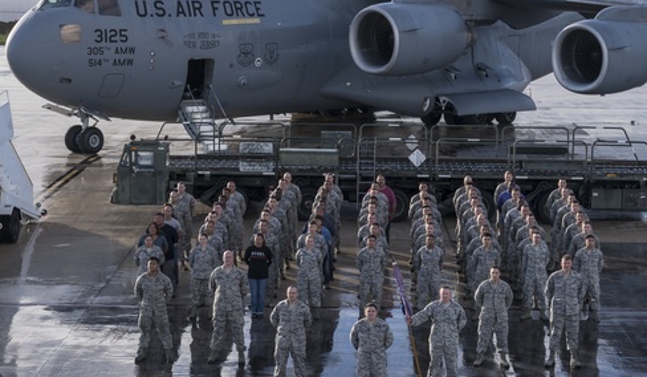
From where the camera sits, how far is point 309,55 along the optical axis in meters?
26.6

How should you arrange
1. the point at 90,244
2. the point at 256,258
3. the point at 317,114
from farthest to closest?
the point at 317,114 > the point at 90,244 > the point at 256,258

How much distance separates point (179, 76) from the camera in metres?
25.0

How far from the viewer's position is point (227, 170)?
70.5 feet

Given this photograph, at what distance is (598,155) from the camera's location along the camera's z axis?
82.3ft

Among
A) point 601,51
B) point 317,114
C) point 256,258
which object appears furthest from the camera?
point 317,114

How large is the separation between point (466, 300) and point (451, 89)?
11.9 metres

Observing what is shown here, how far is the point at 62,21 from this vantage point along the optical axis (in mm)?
23966

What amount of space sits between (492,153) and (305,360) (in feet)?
31.9

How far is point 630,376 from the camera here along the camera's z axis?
13273mm

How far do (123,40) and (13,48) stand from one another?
192cm

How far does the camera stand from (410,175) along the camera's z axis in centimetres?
2142

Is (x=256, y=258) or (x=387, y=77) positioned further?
(x=387, y=77)

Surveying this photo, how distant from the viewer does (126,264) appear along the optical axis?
18411mm

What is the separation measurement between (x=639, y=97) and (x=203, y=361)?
31.1 metres

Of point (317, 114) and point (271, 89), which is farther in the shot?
point (317, 114)

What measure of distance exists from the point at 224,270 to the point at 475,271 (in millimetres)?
3603

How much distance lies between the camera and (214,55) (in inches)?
990

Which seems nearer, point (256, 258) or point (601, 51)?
point (256, 258)

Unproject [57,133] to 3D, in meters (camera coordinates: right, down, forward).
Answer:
(-6.45, -1.34, 32.57)

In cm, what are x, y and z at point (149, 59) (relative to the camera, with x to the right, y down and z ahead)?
(-320, -239, 2453)

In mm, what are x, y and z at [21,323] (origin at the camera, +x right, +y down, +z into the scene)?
(-3448, 1541, 15427)

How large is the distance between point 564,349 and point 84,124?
50.9 feet
